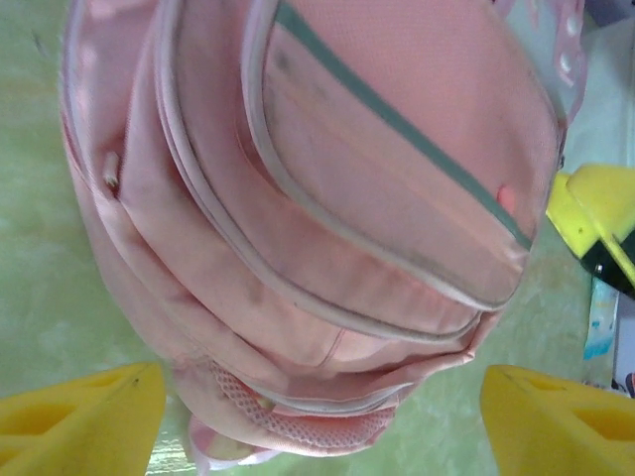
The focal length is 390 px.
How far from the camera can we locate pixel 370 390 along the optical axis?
21.2 cm

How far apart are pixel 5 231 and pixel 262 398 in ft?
0.46

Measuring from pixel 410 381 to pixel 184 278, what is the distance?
0.15 meters

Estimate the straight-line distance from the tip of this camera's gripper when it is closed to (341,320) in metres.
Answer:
0.07

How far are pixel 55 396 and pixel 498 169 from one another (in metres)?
0.23

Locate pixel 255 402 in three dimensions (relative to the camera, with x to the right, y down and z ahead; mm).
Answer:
(-30, 79, 186)

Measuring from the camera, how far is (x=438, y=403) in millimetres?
358

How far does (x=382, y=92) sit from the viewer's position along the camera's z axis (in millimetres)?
164

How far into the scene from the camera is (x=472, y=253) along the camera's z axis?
0.685ft

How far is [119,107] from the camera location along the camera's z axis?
143 mm

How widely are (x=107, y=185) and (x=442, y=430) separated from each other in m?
0.36

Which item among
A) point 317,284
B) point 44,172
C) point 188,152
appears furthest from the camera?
point 44,172

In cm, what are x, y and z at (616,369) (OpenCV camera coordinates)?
(51.8, 22.8, 66.8)

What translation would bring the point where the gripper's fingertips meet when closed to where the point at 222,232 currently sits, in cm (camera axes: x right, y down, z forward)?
(-3.5, -3.2, 4.6)

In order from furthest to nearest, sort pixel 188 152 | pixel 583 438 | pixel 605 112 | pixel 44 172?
pixel 605 112 > pixel 44 172 > pixel 188 152 > pixel 583 438

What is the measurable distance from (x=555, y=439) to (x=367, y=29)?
153 millimetres

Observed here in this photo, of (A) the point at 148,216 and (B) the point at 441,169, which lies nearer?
(A) the point at 148,216

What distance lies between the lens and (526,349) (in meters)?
0.45

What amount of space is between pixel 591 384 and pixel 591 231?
0.43 meters

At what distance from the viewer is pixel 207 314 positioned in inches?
5.97

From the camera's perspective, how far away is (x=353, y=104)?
0.508 feet

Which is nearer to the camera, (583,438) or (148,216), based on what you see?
(583,438)

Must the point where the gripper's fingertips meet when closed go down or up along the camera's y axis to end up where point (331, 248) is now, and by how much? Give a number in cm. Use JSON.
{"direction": "up", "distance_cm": 2.5}

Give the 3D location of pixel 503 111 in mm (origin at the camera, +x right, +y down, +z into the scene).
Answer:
(107, -72, 222)

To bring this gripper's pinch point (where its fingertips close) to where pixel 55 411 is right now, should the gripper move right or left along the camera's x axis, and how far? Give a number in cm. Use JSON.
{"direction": "left", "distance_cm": 4.9}

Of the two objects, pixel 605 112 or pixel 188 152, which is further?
pixel 605 112

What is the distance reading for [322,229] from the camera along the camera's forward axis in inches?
6.23
